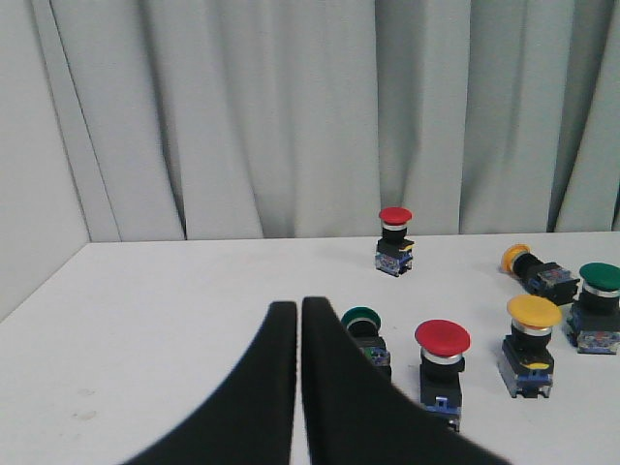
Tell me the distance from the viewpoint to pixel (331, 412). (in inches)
2.8
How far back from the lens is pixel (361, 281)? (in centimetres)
56.2
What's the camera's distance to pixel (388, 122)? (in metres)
0.624
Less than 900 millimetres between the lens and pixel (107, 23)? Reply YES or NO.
YES.
